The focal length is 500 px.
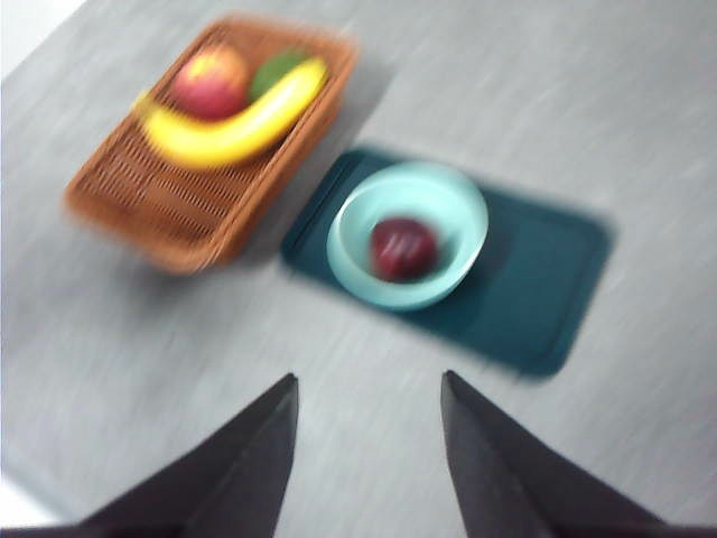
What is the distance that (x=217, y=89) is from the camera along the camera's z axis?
20.08 inches

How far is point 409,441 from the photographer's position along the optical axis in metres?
0.382

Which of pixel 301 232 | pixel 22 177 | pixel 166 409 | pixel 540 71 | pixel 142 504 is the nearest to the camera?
pixel 142 504

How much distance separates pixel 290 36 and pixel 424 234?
0.284 meters

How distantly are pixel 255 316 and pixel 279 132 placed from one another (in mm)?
180

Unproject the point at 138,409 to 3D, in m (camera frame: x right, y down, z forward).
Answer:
(-0.196, 0.122, 0.434)

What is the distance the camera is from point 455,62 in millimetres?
555

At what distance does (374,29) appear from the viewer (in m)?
0.606

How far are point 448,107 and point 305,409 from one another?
1.097 feet

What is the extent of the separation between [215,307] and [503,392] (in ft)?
0.867

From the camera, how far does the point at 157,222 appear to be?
20.41 inches

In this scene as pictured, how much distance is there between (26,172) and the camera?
1.981ft

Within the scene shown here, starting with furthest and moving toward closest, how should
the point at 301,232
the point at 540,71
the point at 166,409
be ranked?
1. the point at 540,71
2. the point at 301,232
3. the point at 166,409

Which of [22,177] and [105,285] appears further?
[22,177]

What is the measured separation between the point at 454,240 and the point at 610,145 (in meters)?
0.180

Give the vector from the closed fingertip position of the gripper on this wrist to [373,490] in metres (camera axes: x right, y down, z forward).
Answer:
(0.004, 0.133, 0.247)

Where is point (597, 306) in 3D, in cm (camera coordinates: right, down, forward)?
(18.3, 3.1, 40.3)

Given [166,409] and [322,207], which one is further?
[322,207]

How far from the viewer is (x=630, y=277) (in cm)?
40.9

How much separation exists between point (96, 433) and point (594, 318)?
0.421 meters

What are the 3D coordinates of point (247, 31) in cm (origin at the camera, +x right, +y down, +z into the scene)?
(-13.1, -25.7, 55.4)

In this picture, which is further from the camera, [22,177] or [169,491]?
[22,177]

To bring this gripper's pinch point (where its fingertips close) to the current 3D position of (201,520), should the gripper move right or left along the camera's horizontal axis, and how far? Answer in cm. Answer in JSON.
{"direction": "left", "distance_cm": 2.4}

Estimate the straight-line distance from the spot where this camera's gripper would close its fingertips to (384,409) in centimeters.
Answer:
28.5

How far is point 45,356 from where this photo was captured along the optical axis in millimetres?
476

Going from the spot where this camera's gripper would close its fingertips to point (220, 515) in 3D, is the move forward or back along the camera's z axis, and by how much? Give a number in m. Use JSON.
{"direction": "back", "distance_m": 0.048}

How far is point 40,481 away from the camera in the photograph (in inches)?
16.61
